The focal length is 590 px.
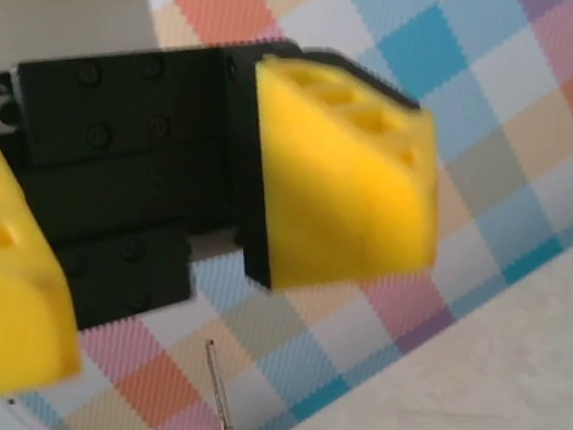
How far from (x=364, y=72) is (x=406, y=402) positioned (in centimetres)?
58.4

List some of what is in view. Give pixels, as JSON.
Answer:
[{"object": "key", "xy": [223, 409]}]

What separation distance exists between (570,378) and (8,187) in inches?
23.36

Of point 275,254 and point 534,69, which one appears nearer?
point 275,254

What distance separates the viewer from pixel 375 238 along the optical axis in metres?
0.12

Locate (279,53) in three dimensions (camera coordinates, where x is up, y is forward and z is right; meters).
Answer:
(0.040, 0.151, -0.002)

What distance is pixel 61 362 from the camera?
71 mm

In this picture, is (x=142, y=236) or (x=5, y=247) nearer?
(x=5, y=247)

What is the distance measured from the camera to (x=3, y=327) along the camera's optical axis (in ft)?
0.23

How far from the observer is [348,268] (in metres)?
0.12

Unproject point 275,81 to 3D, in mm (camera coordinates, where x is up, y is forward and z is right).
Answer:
(30, 135, -3)

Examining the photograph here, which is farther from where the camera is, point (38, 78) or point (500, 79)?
point (500, 79)

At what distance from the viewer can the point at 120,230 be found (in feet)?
0.50

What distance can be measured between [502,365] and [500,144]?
0.30m

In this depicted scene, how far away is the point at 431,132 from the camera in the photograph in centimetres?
12.1

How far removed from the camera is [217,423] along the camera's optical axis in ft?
2.60

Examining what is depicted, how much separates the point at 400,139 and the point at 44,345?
75 millimetres

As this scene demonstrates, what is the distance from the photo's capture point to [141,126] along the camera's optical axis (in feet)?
0.49
